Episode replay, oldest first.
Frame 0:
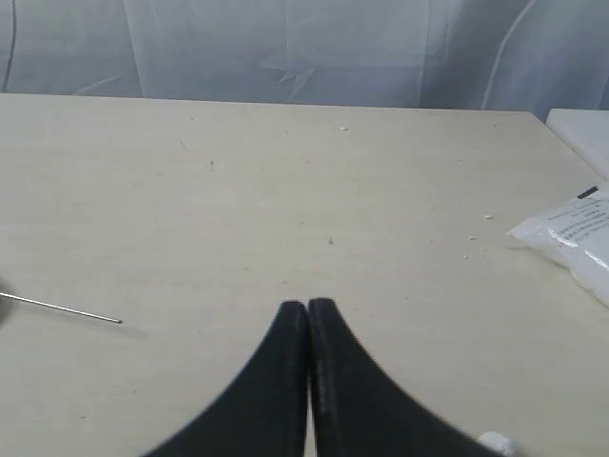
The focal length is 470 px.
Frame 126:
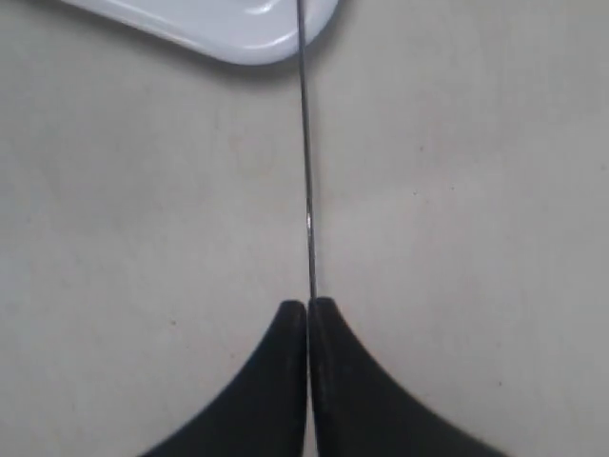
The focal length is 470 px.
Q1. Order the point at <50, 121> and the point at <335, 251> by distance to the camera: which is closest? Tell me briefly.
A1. The point at <50, 121> is in front.

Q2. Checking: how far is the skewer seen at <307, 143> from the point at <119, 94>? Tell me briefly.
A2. My estimate is 6.9 cm.

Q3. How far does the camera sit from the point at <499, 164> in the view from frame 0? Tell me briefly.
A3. Maybe 54.0 cm.

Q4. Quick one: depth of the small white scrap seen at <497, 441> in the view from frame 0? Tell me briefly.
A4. Approximately 26.6 cm.

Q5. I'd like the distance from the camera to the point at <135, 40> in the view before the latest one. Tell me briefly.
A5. 71.3 cm from the camera.

